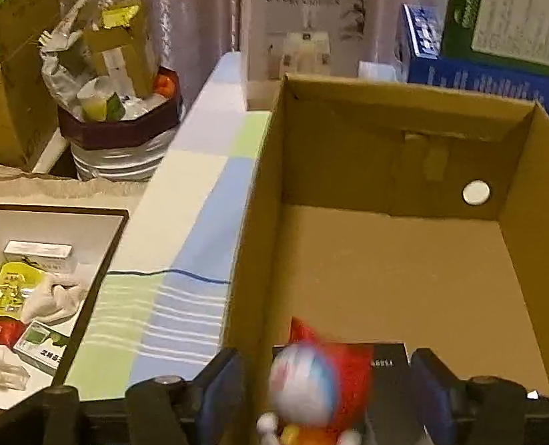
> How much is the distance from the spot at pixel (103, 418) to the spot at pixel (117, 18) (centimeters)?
About 111.7 centimeters apart.
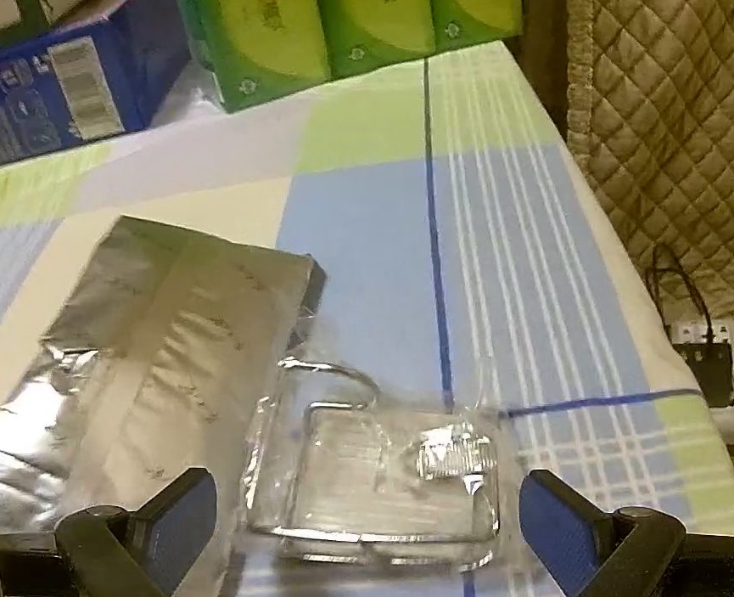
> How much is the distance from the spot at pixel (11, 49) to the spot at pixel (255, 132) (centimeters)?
About 19.5 centimeters apart.
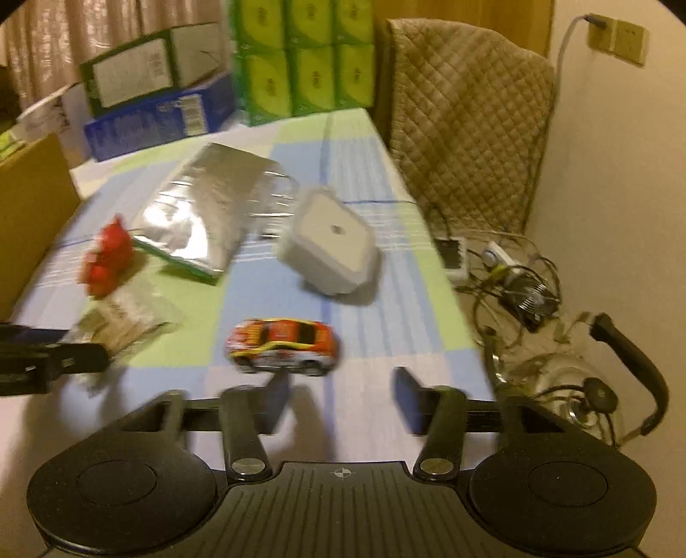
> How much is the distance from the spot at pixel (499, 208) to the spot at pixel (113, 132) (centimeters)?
About 91.5 centimeters apart.
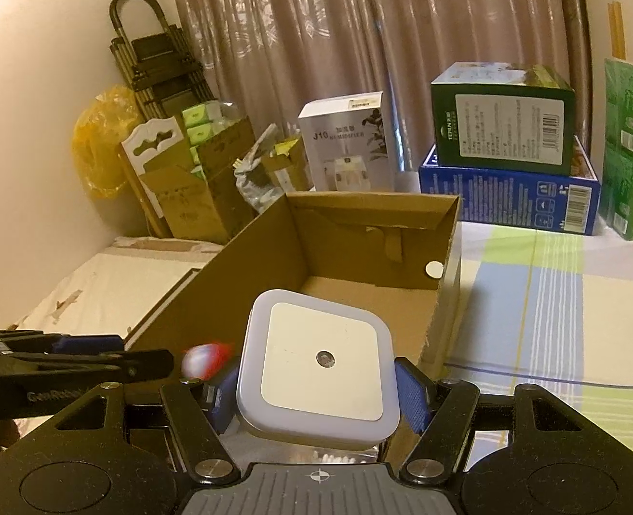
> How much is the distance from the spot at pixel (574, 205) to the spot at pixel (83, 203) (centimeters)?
About 179.0 centimeters apart.
